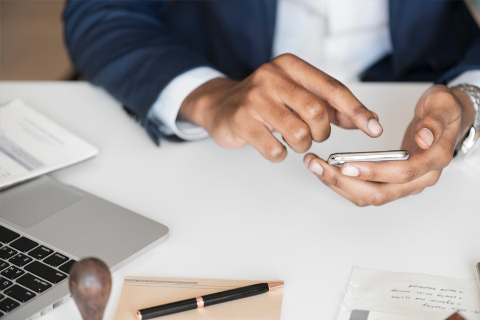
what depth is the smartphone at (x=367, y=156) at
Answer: Maybe 54.9 centimetres.
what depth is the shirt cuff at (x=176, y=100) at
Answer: Maybe 71.6 centimetres.
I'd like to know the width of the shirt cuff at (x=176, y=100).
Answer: Just about 7.8 centimetres.
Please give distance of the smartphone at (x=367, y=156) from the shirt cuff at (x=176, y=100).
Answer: approx 24.2 centimetres
